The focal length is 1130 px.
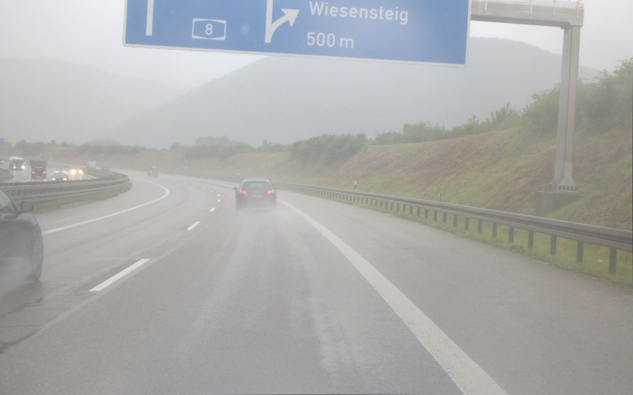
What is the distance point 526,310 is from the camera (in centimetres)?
3608

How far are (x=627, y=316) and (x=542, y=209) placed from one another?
79.2 ft

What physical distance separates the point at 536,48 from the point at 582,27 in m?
1.54

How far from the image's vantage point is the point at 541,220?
3605cm

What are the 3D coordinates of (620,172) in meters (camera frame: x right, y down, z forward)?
(10.16, -0.70, 37.51)

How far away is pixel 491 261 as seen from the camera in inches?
1425

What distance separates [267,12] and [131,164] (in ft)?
21.2

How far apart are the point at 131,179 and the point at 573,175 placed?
14061 millimetres

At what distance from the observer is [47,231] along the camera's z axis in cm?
3561

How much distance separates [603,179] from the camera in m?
38.3

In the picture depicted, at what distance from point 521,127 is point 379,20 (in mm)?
5685

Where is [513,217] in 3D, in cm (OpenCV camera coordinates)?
(640, 75, 3625)

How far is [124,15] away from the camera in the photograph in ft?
117

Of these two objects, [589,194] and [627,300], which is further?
[589,194]

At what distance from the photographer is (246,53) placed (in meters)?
36.1

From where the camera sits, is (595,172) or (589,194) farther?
(595,172)

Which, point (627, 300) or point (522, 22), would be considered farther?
point (522, 22)

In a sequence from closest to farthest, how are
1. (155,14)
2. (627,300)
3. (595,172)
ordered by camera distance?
(627,300) < (155,14) < (595,172)

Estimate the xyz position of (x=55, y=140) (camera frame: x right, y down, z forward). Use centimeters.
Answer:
(-815, -165, 3559)

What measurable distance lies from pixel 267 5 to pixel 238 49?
168 centimetres

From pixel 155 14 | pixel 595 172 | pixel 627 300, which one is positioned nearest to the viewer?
pixel 627 300

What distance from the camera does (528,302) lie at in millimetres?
35962

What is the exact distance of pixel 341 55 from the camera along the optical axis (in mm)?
36082
